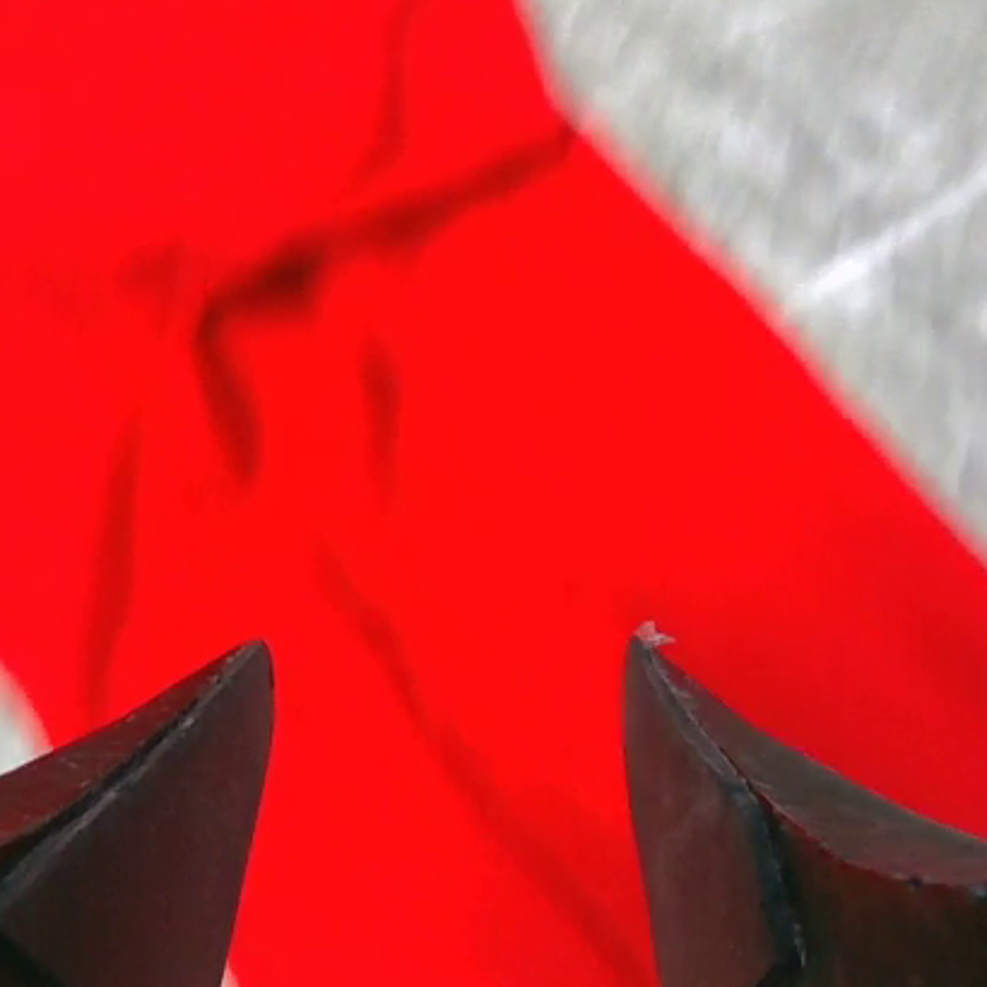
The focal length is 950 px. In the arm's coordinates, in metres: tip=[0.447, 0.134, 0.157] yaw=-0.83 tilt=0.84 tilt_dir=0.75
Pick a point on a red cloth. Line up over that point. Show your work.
Red cloth: at (220, 311)
Going straight down, the gripper lands at: (468, 595)
Error right in the image ≈ -0.072 m
Error up in the image ≈ 0.084 m
Image right, in the arm's axes = (cos(yaw), sin(yaw)) = (cos(-0.83), sin(-0.83)) = (0.675, -0.738)
Image up, in the arm's axes = (-sin(yaw), cos(yaw)) = (0.738, 0.675)
Move = error right × image right + error up × image up = -0.072 × (0.675, -0.738) + 0.084 × (0.738, 0.675) = (0.013, 0.110) m
Goal = tip + move = (0.447, 0.134) + (0.013, 0.110) = (0.460, 0.244) m
Distance to move = √(0.013² + 0.110²) = 0.111 m
Lined up before the move (within 0.02 m)? 0.111 ≥ 0.02, so no
